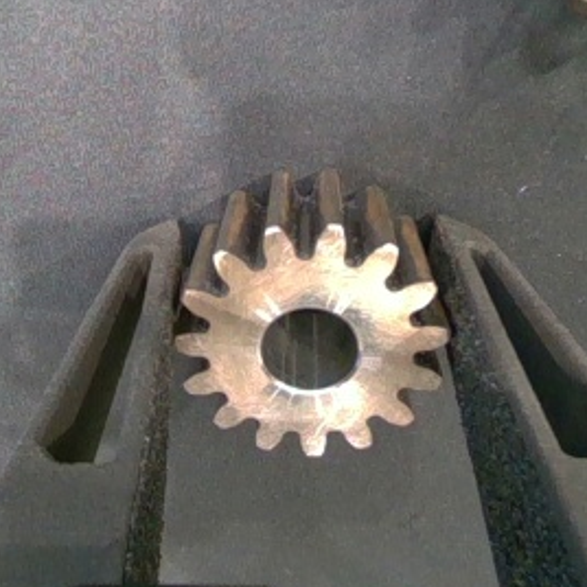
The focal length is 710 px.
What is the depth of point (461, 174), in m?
0.118
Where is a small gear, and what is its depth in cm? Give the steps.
Position in the image: (288, 272)
Edges: (182, 294), (447, 331)
Apparent size = √((447 − 182)² + (331 − 294)²) = 268 px
True size ≈ 3.8 cm
Depth = focal length × true size ÷ apparent size = 710 × 3.8 ÷ 268 = 10.1 cm
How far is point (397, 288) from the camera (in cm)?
10.1
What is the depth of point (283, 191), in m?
0.113
